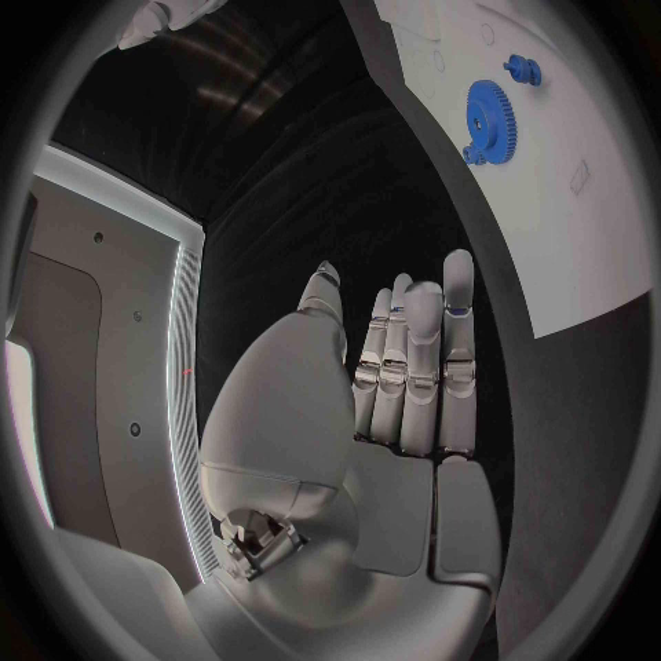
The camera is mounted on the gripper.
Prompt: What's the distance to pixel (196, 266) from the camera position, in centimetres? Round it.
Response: 120 centimetres.

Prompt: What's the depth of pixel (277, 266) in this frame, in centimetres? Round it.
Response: 66 centimetres.

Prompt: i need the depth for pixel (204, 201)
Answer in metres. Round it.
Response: 1.09 metres.

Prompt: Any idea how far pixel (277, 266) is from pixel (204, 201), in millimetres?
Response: 1075 millimetres.

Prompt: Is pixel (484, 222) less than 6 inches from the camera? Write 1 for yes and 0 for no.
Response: 0

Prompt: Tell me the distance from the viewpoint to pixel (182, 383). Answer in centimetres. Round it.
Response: 102 centimetres.

